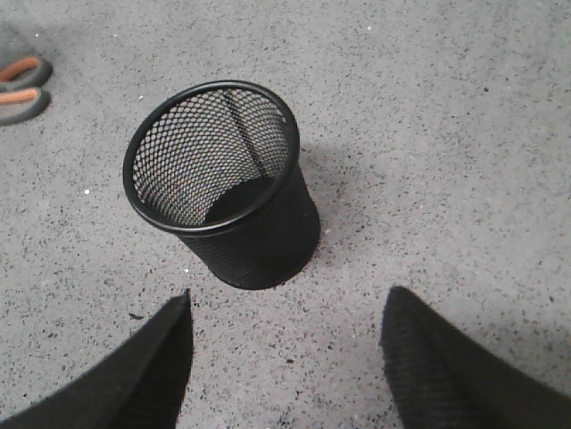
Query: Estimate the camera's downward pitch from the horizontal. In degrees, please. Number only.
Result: 60
